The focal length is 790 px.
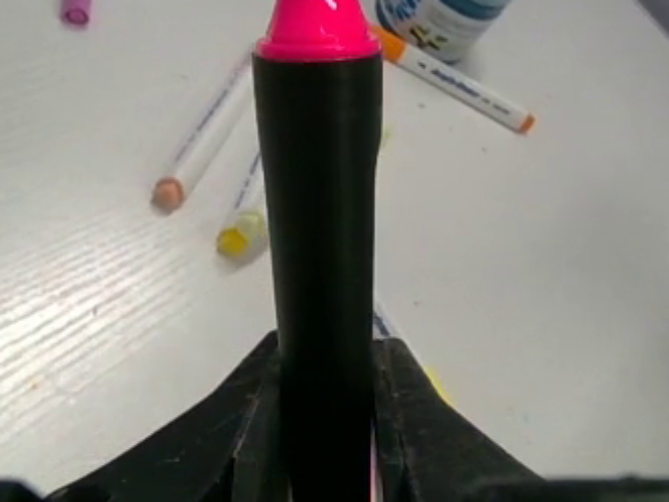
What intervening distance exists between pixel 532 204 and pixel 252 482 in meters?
0.391

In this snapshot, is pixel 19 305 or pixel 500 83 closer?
pixel 19 305

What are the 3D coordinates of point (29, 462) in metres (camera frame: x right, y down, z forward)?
(-0.101, 0.070, 0.263)

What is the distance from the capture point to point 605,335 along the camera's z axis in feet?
1.390

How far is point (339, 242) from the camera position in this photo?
0.350 ft

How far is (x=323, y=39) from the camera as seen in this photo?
97 millimetres

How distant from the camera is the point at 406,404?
4.11 inches

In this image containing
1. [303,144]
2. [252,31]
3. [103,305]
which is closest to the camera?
[303,144]

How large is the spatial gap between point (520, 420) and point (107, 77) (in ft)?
0.808

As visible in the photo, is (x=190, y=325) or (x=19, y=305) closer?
(x=19, y=305)

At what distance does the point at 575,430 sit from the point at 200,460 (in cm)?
32.8

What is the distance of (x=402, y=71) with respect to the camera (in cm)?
45.7

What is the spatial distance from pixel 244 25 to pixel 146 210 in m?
0.135

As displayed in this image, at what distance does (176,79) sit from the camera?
0.376m

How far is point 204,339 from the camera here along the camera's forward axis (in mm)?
315

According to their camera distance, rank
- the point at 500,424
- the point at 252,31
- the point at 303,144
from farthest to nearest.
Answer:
the point at 252,31, the point at 500,424, the point at 303,144

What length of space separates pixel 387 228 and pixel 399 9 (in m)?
0.145

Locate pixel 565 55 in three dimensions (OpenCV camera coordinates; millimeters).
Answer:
(163, -137, 550)

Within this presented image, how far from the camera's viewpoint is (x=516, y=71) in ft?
1.680

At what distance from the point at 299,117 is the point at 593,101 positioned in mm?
481

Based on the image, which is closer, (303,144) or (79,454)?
(303,144)

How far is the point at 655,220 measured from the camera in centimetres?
50.0

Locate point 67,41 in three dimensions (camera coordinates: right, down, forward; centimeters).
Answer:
(-11.9, -9.4, 35.8)
